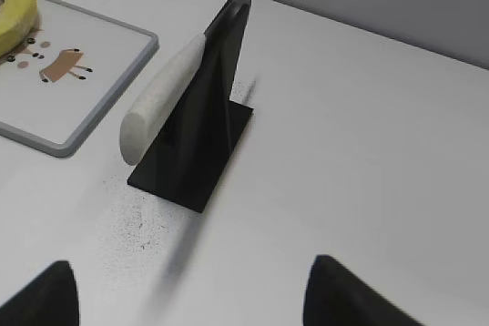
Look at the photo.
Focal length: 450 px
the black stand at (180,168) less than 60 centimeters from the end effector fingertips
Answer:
Yes.
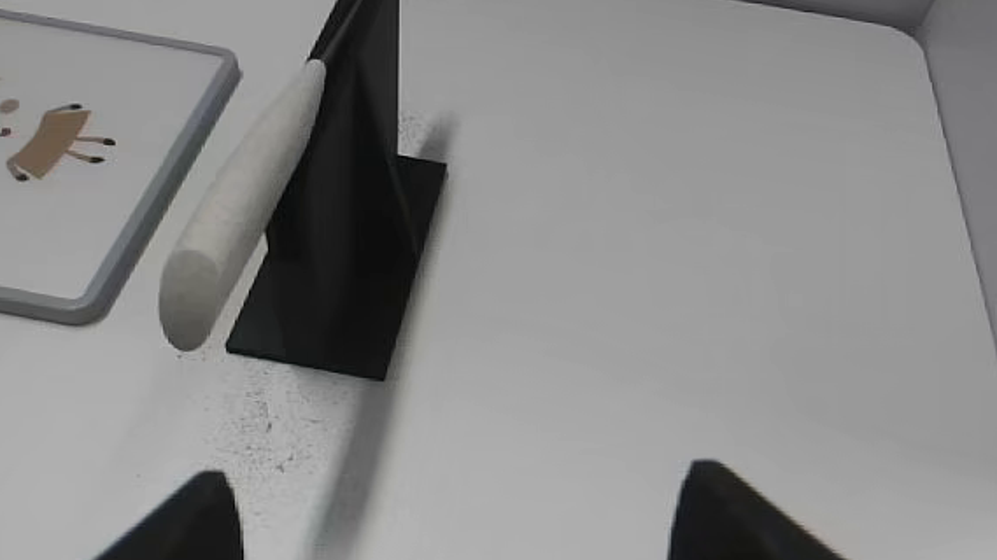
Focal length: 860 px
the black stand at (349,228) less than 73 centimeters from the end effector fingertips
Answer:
Yes.
